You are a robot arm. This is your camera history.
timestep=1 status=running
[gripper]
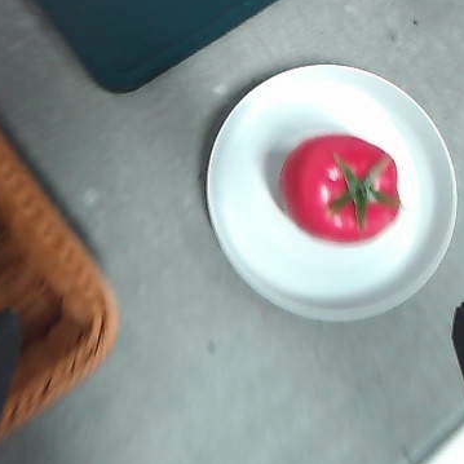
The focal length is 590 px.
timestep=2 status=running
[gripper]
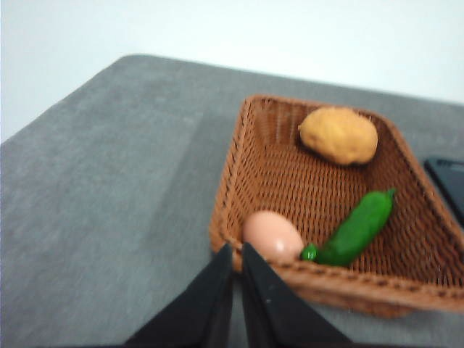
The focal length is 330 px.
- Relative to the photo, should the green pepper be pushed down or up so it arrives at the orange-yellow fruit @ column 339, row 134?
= up
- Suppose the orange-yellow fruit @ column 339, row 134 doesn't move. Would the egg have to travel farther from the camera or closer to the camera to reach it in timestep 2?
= farther
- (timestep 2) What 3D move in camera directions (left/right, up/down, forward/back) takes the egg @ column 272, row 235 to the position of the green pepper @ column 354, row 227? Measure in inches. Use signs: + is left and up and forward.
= (-3.0, +0.0, +1.3)
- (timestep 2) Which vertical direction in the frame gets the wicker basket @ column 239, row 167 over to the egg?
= down
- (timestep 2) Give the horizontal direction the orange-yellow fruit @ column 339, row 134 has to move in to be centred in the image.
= left
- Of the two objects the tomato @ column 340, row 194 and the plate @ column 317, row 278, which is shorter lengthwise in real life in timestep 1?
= tomato
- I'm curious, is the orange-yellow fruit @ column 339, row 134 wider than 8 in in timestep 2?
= No.
